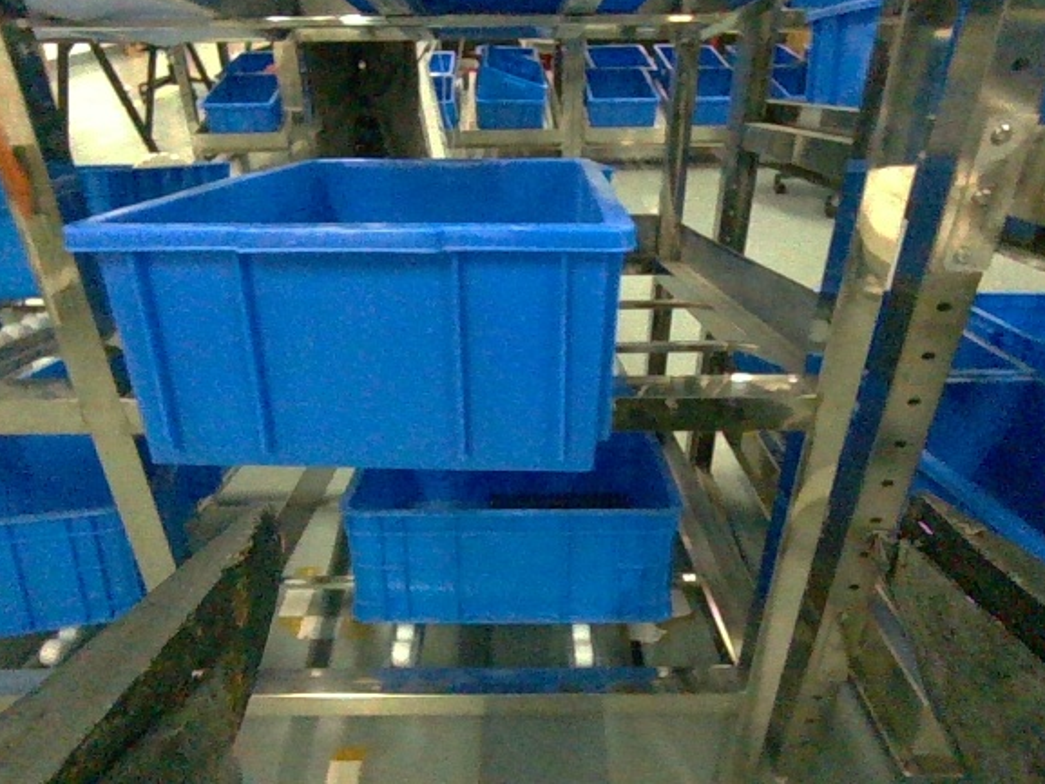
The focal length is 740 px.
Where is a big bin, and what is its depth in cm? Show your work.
Position in the image: (357, 314)
Endpoints: (113, 315), (616, 315)
Apparent size = 616 - 113 = 503 px
True size: about 32.4 cm
Depth = focal length * true size / apparent size = 740 * 32.4 / 503 = 47.7 cm
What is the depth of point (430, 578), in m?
0.925
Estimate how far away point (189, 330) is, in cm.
47.0
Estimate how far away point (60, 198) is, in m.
0.559
